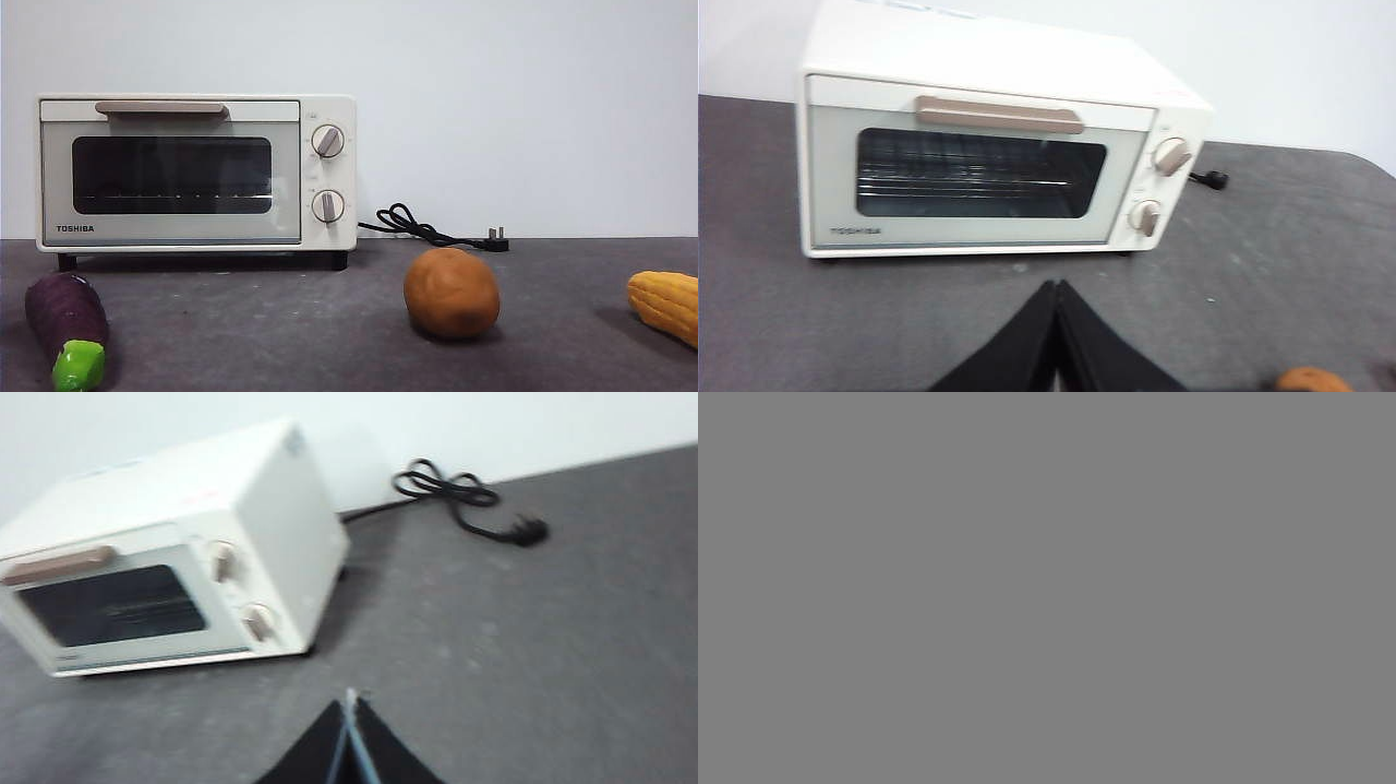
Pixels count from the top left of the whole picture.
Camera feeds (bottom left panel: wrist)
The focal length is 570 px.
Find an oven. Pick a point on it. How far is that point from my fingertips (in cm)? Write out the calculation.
Where the fingertips would meet: at (349, 713), depth ≈ 13.4 cm
Oven: at (164, 554), depth ≈ 54.9 cm
Forward = object depth − fingertip depth = 54.9 − 13.4 = 41.5 cm
Right of the fingertips ≈ -17.8 cm
Down from the fingertips ≈ -7.2 cm
Straight-line distance = √(forward² + right² + down²) = √(41.5² + (-17.8)² + (-7.2)²) = 45.7 cm
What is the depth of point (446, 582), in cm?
65.2
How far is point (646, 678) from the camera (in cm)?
45.9
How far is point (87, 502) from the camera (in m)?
0.646
